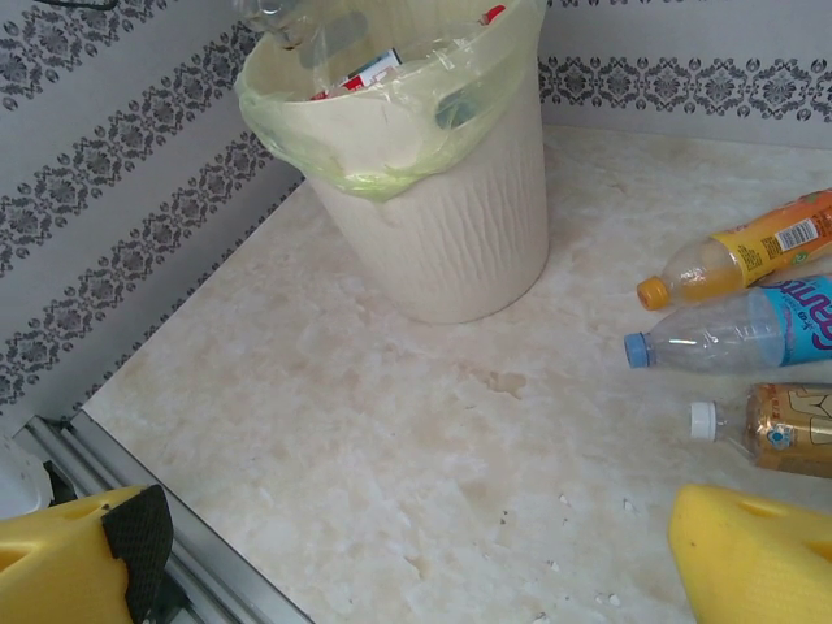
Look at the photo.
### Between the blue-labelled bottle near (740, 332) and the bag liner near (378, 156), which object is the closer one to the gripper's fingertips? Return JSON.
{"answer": "bag liner"}

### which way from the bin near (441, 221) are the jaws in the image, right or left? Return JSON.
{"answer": "left"}

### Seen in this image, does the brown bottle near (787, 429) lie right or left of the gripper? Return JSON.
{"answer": "right"}

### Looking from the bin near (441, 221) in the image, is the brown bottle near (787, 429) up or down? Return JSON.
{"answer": "down"}

